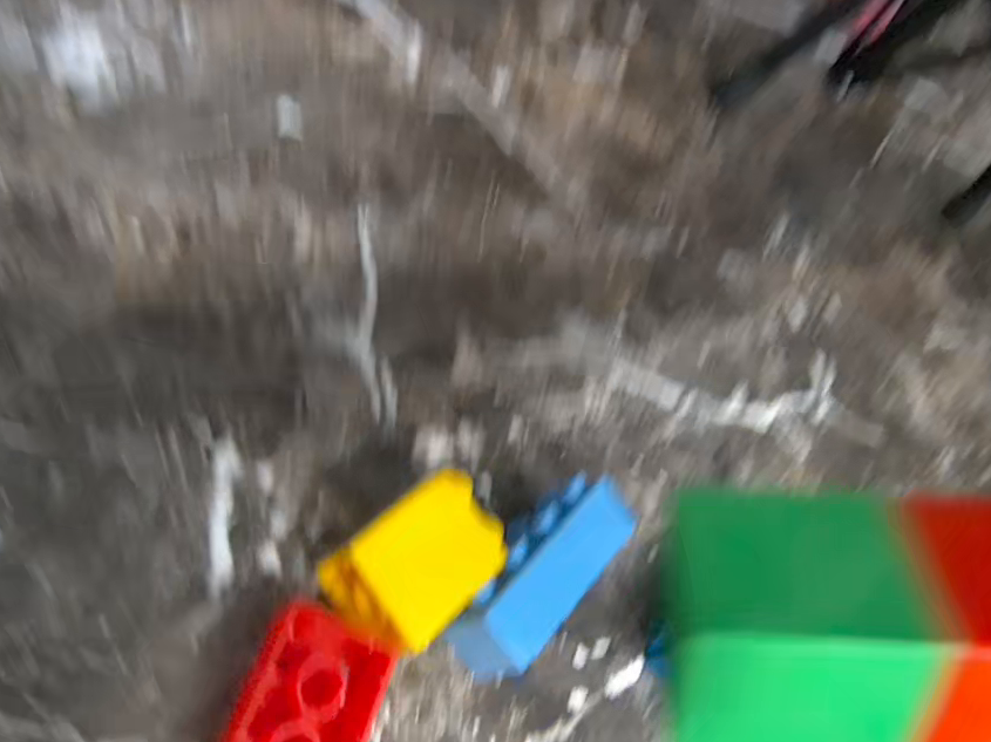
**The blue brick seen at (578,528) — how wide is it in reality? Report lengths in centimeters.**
Just about 2.6 centimeters.

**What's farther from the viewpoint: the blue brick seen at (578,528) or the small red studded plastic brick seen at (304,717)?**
The farther one is the blue brick.

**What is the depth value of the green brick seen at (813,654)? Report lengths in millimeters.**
Looks like 114 millimeters.

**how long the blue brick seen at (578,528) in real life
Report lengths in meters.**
0.071 meters or so.

